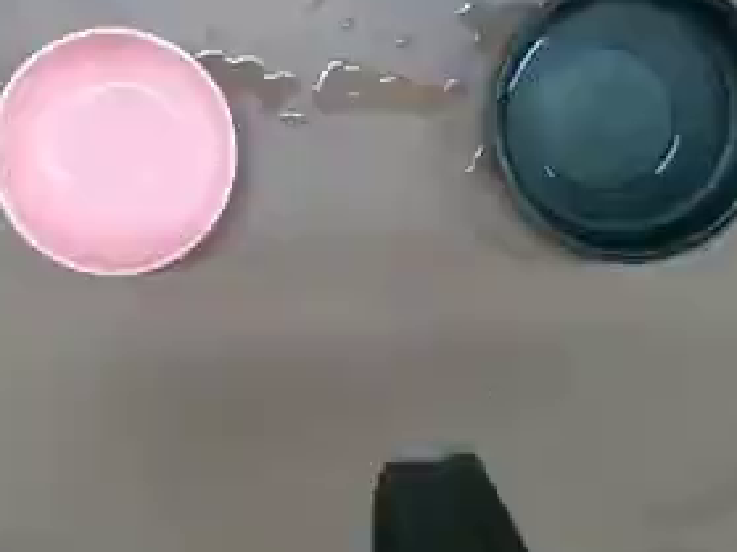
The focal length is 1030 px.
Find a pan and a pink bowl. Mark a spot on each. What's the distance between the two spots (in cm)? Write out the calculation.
Pan: at (640, 112), depth ≈ 59.1 cm
Pink bowl: at (112, 151), depth ≈ 59.1 cm
Difference in the image plane ≈ 30.7 cm
Depth difference = 59.1 - 59.1 = 0.0 cm
Total distance = √(difference in the image plane² + depth difference²) = √(30.7² + 0.0²) = 30.7 cm
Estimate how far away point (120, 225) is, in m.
0.586
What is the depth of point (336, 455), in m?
0.619
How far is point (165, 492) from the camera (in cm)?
62.4
